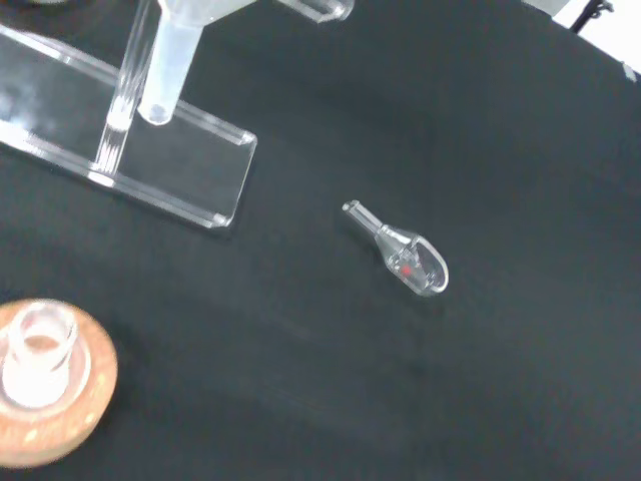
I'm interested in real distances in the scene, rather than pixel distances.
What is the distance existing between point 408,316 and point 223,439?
0.184m

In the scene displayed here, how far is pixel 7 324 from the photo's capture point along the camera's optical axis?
1.039 feet

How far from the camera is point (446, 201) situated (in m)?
0.585

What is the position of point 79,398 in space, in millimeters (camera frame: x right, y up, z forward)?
(-125, -81, 317)

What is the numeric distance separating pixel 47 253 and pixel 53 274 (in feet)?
0.049

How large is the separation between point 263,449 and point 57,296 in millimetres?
154

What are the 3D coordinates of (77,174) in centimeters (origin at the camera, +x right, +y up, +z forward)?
(-16.6, 4.5, 41.6)

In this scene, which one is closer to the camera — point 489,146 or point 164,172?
point 164,172

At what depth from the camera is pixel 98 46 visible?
0.488 metres

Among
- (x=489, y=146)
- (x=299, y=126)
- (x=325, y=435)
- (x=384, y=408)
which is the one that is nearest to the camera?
(x=325, y=435)

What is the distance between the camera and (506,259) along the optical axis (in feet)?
1.906

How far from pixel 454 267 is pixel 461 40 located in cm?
36.5

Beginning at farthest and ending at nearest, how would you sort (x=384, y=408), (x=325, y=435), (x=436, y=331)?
(x=436, y=331) > (x=384, y=408) > (x=325, y=435)

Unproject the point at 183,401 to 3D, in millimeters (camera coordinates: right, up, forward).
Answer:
(-83, -96, 367)

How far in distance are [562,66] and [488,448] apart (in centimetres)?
61.8

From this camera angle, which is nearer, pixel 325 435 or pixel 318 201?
pixel 325 435

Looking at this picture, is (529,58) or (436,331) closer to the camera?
(436,331)

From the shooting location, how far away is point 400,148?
597 millimetres

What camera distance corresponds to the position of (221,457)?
0.360 meters

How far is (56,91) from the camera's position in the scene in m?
0.443

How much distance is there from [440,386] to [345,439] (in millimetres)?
98

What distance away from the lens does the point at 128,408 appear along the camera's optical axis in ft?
1.150

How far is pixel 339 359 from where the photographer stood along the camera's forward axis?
0.434 m
